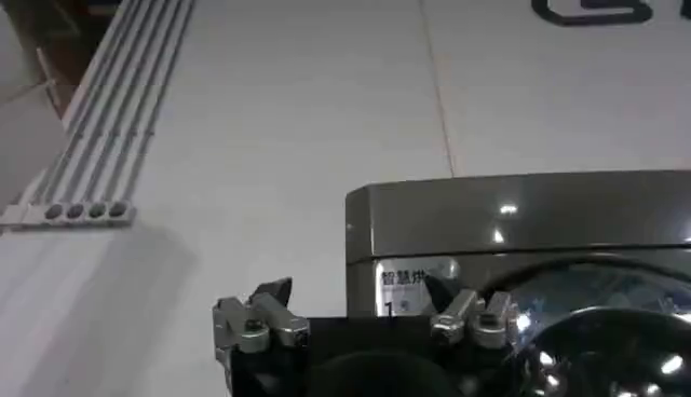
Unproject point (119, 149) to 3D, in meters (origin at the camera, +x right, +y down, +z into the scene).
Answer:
(-1.189, -0.281, 1.853)

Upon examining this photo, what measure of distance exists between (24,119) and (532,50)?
231.6 centimetres

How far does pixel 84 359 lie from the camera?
128.4 cm

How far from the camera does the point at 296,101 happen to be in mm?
1931

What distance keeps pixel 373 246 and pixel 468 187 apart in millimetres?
187

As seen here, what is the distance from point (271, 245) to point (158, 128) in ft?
3.32

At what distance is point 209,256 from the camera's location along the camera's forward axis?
1.48 metres

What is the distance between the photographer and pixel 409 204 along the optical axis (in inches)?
23.29

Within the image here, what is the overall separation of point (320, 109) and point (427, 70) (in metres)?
0.64

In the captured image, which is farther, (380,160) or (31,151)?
(380,160)

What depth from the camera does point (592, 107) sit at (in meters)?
1.73

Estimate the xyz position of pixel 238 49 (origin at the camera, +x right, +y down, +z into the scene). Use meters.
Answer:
(-0.680, -0.967, 2.226)

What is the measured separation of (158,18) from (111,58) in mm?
454

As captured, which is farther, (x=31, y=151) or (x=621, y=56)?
(x=621, y=56)

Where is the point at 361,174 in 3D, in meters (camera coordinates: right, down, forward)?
(0.067, -0.133, 1.644)

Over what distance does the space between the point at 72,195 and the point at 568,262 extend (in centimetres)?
203.4

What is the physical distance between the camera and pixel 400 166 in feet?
5.40

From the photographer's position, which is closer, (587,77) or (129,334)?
(129,334)

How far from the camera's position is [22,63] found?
3.492ft

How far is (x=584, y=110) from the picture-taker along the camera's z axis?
5.645 feet

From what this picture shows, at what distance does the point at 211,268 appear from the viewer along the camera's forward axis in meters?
1.45
